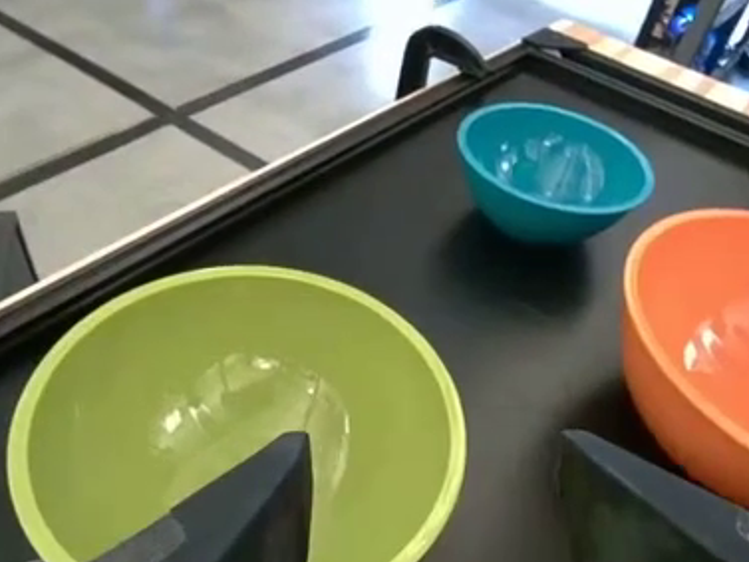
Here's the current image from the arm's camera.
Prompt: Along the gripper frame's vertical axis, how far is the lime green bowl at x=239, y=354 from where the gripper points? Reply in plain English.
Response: You'd move 2.8 in down.

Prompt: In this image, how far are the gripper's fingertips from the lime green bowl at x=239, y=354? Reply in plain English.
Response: roughly 10.8 in

